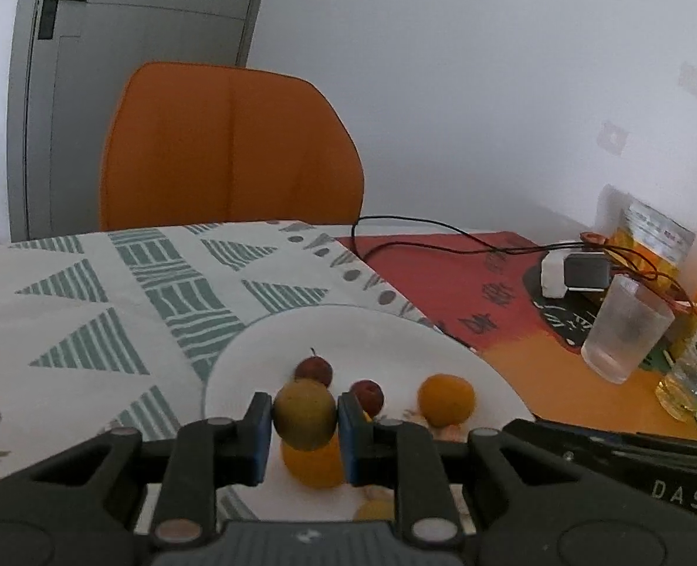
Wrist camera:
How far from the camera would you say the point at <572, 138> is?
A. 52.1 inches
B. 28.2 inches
B

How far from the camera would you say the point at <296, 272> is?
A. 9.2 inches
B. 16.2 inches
B

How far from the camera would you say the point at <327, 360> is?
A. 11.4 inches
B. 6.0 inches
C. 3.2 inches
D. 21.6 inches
A

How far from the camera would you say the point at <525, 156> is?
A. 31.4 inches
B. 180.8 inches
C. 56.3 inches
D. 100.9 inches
A

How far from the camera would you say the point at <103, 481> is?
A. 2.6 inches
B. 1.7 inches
A

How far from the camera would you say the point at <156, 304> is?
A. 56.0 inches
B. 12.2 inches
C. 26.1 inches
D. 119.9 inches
B

